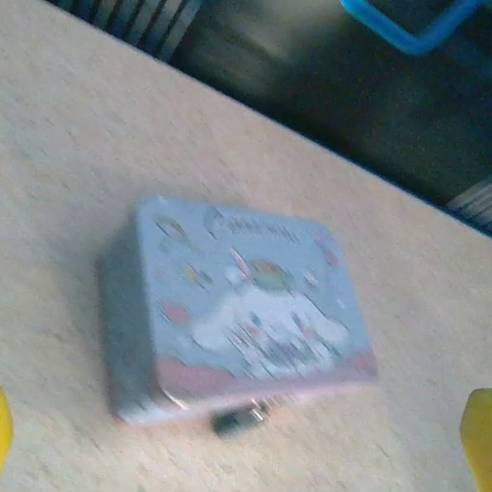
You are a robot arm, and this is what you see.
**Question:** Judging by the camera view, is the padlock seen at (244, 418) farther away than 33 centimetres from the gripper's fingertips, straight-line? (yes/no)
**Answer:** No

**Question:** To land on the box seen at (240, 308), should the padlock seen at (244, 418) move up or down on screen?
**Answer:** Up

